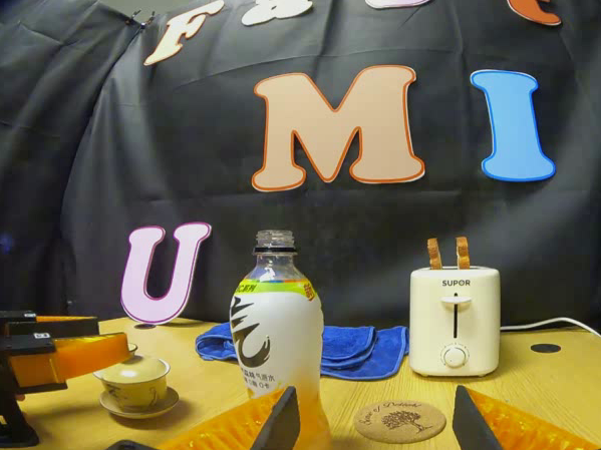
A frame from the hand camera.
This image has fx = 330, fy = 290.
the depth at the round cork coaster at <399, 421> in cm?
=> around 24.8 cm
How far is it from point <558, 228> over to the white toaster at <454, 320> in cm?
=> around 35.5 cm
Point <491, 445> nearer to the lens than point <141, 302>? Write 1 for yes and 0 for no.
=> 1
